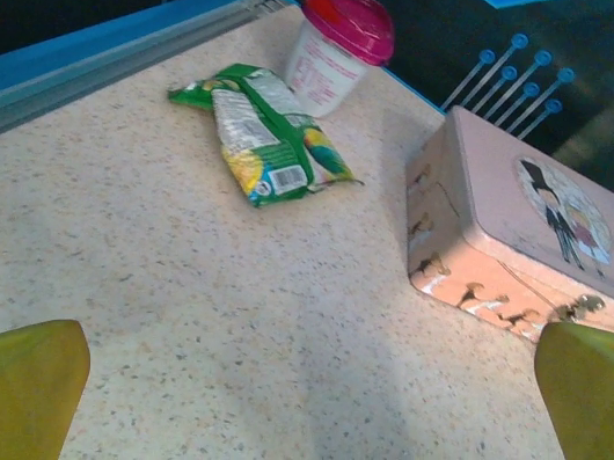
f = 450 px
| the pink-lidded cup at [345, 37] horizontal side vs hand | right |
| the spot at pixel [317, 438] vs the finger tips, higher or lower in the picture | lower |
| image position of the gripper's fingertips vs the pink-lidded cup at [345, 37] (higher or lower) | lower |
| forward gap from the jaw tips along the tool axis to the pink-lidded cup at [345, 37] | 35 cm |
